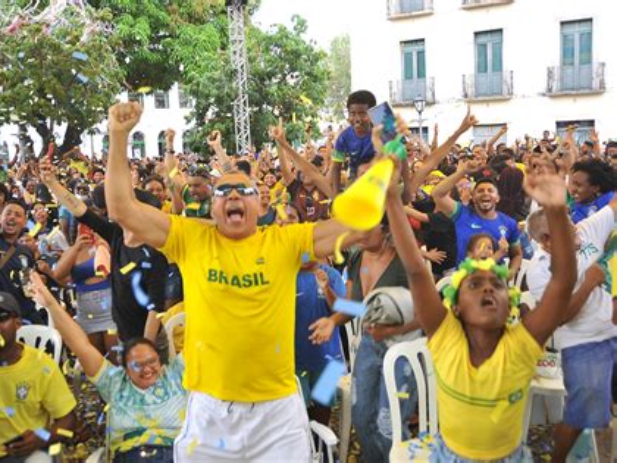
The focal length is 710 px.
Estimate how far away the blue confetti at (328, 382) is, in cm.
434.0
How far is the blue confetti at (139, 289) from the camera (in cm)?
465.6
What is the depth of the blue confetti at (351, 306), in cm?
351.0
